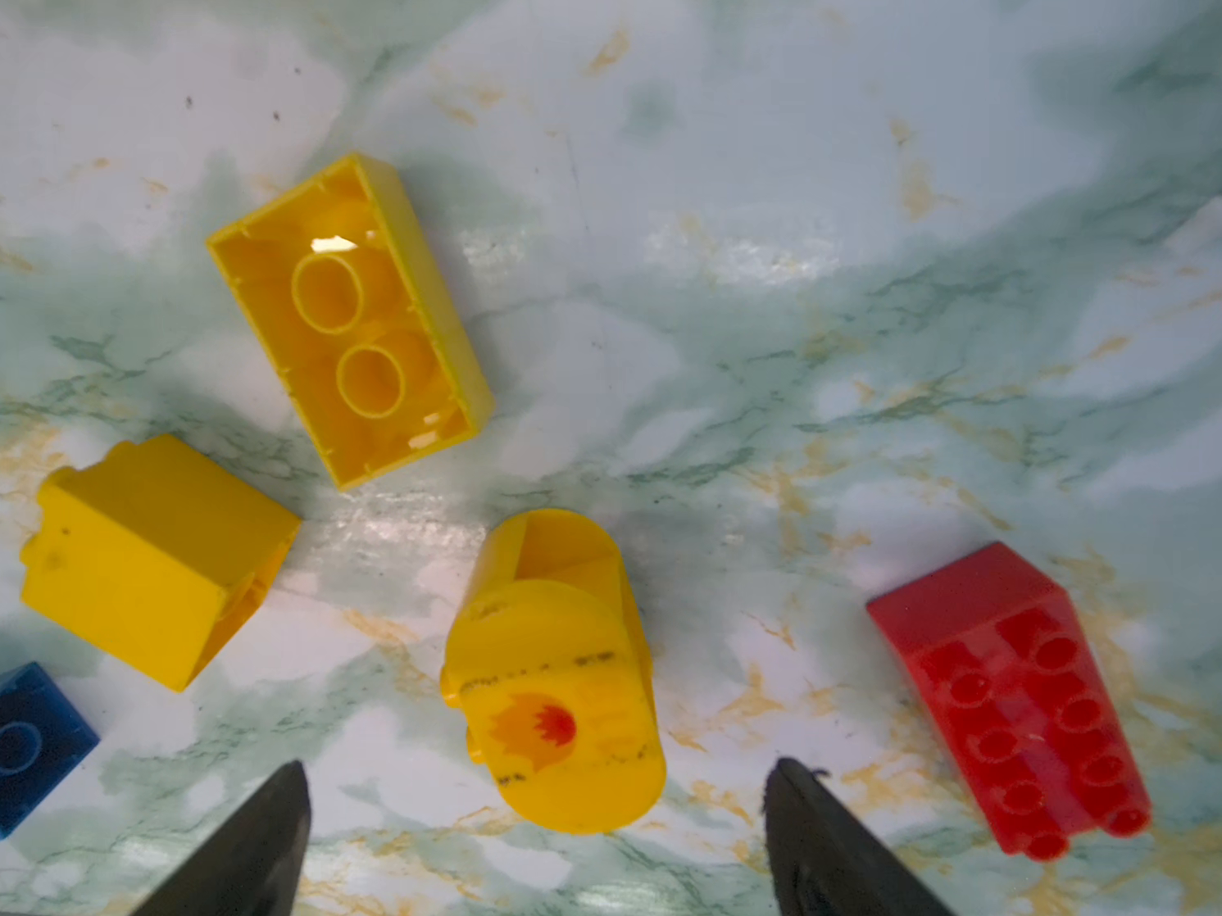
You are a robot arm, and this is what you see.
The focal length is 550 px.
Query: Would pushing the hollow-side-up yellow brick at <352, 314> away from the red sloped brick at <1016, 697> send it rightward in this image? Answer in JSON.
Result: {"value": "no"}
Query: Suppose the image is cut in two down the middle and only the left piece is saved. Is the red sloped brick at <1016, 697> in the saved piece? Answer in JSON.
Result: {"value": "no"}
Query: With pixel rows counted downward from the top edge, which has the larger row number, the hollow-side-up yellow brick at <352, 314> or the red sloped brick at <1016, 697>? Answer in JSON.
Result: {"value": "the red sloped brick"}
